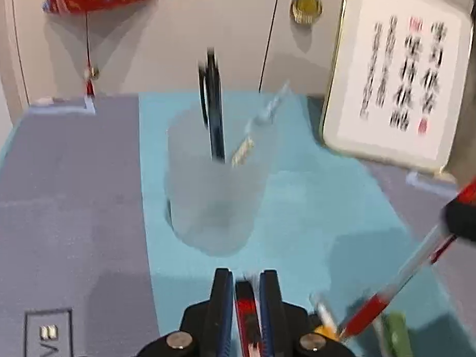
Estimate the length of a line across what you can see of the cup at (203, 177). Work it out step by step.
True size ≈ 6.8 cm
Endpoints: (168, 172), (264, 188)
Size in pixels = √((264 - 168)² + (188 - 172)²) = 97 px
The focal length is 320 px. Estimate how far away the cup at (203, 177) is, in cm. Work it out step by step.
Depth = focal length × true size / size in pixels = 320 × 6.8 / 97 = 22.4 cm
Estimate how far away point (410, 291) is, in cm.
24.9
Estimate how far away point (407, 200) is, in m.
0.336
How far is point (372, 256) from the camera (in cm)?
27.2
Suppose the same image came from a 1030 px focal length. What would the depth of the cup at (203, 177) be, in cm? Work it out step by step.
Depth = focal length × true size / size in pixels = 1030 × 6.8 / 97 = 72.2 cm
